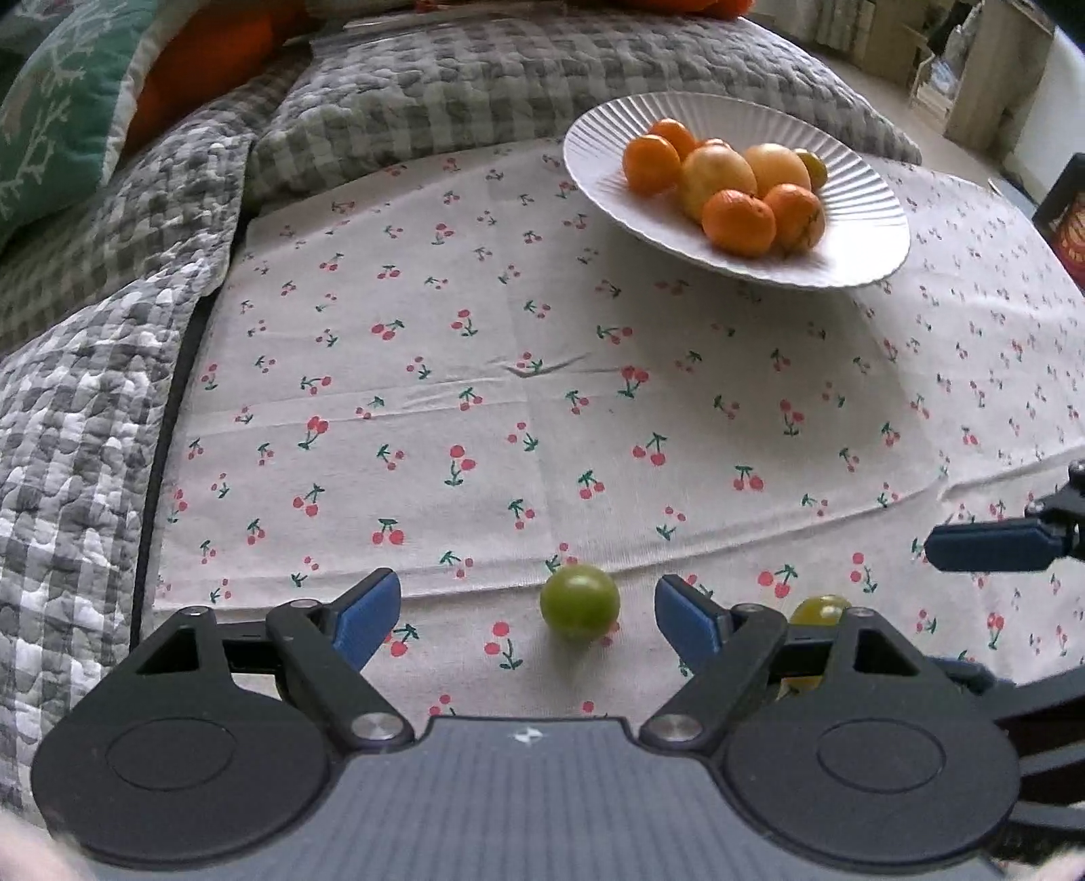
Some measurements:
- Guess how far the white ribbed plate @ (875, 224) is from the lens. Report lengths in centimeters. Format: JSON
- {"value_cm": 22.3}
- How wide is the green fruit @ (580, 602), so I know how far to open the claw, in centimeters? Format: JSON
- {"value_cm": 2.8}
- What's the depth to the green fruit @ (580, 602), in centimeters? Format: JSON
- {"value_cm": 16.6}
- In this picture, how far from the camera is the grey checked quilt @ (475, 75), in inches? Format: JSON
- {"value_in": 11.3}
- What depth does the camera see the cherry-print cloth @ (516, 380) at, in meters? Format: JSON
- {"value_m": 0.231}
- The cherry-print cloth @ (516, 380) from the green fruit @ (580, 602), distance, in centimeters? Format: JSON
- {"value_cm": 11.0}
